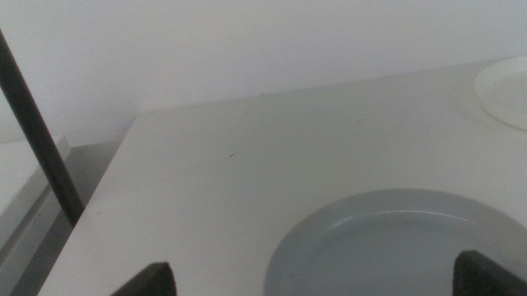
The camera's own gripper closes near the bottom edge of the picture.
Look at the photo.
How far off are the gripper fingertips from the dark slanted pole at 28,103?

13.7 in.

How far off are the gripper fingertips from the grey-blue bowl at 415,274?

8.1 in.

